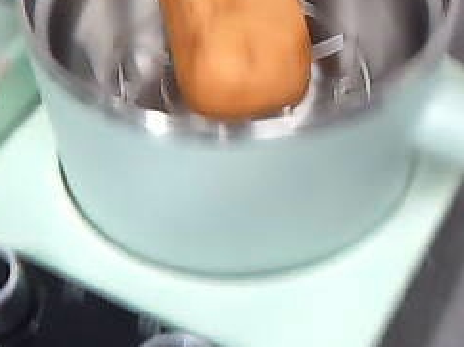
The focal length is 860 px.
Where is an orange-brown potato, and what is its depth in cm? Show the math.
Position in the image: (231, 2)
Endpoints: (167, 39), (300, 8)
Apparent size = √((300 − 167)² + (39 − 8)²) = 137 px
Physical size ≈ 5.1 cm
Distance = focal length × physical size ÷ apparent size = 860 × 5.1 ÷ 137 = 32.0 cm
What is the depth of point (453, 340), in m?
0.381
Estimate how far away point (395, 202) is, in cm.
35.0
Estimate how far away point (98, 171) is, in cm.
31.0
